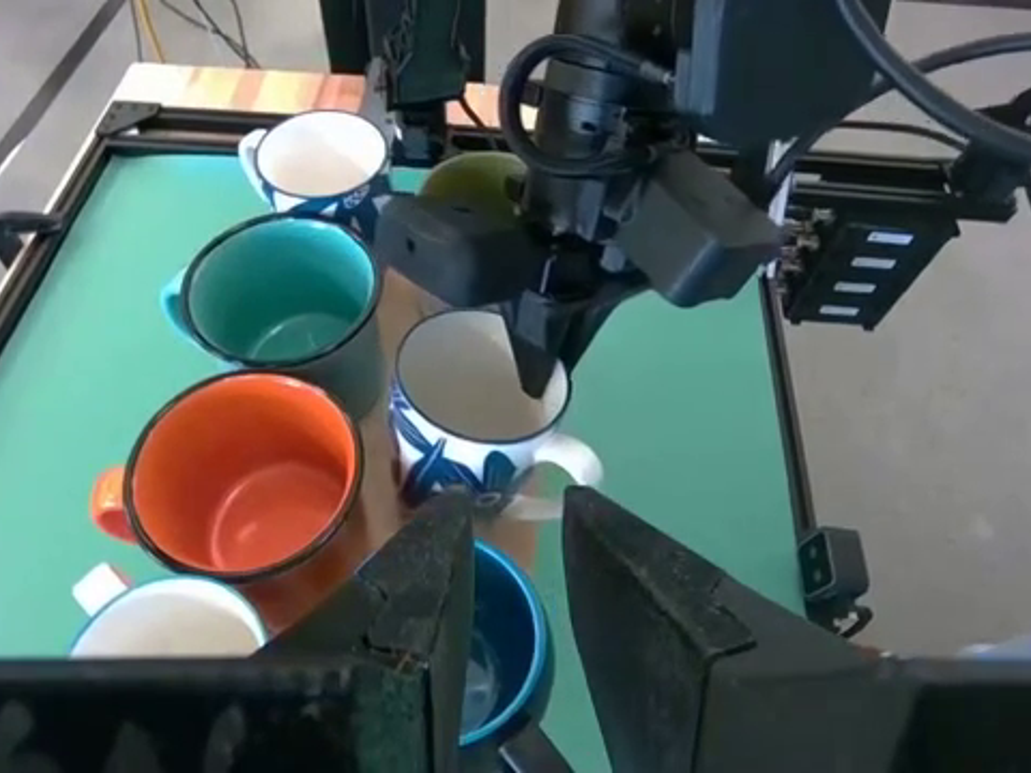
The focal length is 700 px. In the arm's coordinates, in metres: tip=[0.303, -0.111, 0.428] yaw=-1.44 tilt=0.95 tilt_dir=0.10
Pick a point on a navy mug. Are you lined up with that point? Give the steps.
Navy mug: pixel (503, 630)
Where the gripper would land, going straight down: below the image
Offset right in the image ≈ 0.019 m
Offset up in the image ≈ 0.044 m
Image right, in the arm's axes = (cos(yaw), sin(yaw)) = (cos(-1.44), sin(-1.44)) = (0.130, -0.991)
Image up, in the arm's axes = (-sin(yaw), cos(yaw)) = (0.991, 0.130)
Move = offset right × image right + offset up × image up = 0.019 × (0.130, -0.991) + 0.044 × (0.991, 0.130) = (0.046, -0.013) m
Target = tip + move = (0.303, -0.111) + (0.046, -0.013) = (0.349, -0.124) m
Distance to move = √(0.046² + (-0.013)²) = 0.048 m
Lined up (within 0.02 m)? 0.048 ≥ 0.02, so no
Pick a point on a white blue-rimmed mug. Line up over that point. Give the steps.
White blue-rimmed mug: pixel (475, 430)
Where the gripper would land, going straight down: below the image
Offset right in the image ≈ 0.006 m
Offset up in the image ≈ 0.136 m
Image right, in the arm's axes = (cos(yaw), sin(yaw)) = (cos(-1.44), sin(-1.44)) = (0.130, -0.991)
Image up, in the arm's axes = (-sin(yaw), cos(yaw)) = (0.991, 0.130)
Move = offset right × image right + offset up × image up = 0.006 × (0.130, -0.991) + 0.136 × (0.991, 0.130) = (0.136, 0.012) m
Target = tip + move = (0.303, -0.111) + (0.136, 0.012) = (0.439, -0.099) m
Distance to move = √(0.136² + 0.012²) = 0.137 m
Lined up already (within 0.02 m)? 0.137 ≥ 0.02, so no
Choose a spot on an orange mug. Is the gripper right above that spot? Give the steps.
Orange mug: pixel (230, 494)
Where the gripper would land, going straight down: below the image
Offset right in the image ≈ -0.133 m
Offset up in the image ≈ 0.134 m
Image right, in the arm's axes = (cos(yaw), sin(yaw)) = (cos(-1.44), sin(-1.44)) = (0.130, -0.991)
Image up, in the arm's axes = (-sin(yaw), cos(yaw)) = (0.991, 0.130)
Move = offset right × image right + offset up × image up = -0.133 × (0.130, -0.991) + 0.134 × (0.991, 0.130) = (0.116, 0.149) m
Target = tip + move = (0.303, -0.111) + (0.116, 0.149) = (0.419, 0.038) m
Distance to move = √(0.116² + 0.149²) = 0.189 m
Lined up (within 0.02 m)? 0.189 ≥ 0.02, so no
